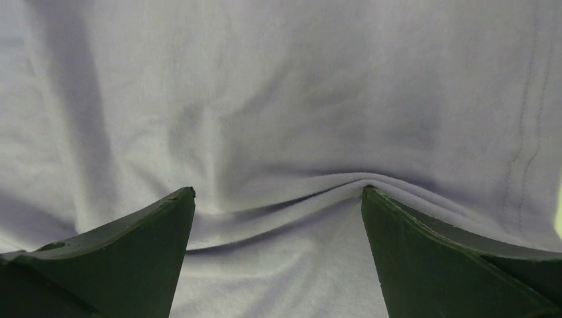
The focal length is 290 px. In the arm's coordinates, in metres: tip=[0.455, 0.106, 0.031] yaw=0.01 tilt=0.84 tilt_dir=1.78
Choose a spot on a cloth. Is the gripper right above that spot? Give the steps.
Cloth: pixel (278, 219)
Going straight down, the gripper lands at: (284, 187)
Error right in the image: about -0.003 m
Error up in the image: about -0.020 m
Image right, in the arm's axes = (cos(yaw), sin(yaw)) = (cos(0.01), sin(0.01)) = (1.000, 0.010)
Image up, in the arm's axes = (-sin(yaw), cos(yaw)) = (-0.010, 1.000)
Move = error right * image right + error up * image up = -0.003 * (1.000, 0.010) + (-0.020) * (-0.010, 1.000) = (-0.003, -0.020) m
Goal = tip + move = (0.455, 0.106) + (-0.003, -0.020) = (0.452, 0.086) m
Length of the move = sqrt((-0.003)^2 + (-0.020)^2) = 0.02022 m
Lined up (within 0.02 m)? 0.02022 >= 0.02, so no
